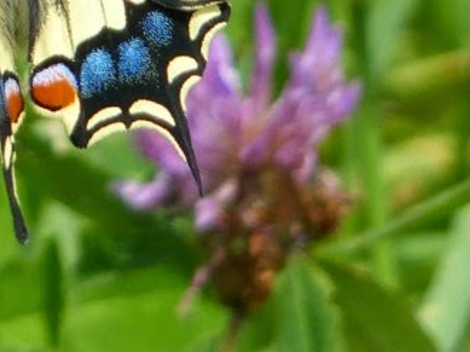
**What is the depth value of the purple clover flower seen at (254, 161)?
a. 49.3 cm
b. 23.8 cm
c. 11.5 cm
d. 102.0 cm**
b

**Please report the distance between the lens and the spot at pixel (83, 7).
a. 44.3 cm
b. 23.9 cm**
b

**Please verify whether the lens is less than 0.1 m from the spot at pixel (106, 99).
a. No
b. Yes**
a

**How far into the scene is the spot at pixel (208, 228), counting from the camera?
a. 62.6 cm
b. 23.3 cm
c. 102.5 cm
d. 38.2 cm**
b

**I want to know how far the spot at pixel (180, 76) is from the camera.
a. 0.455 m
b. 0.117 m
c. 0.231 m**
c

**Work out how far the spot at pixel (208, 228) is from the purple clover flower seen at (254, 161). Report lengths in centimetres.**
0.9 cm.

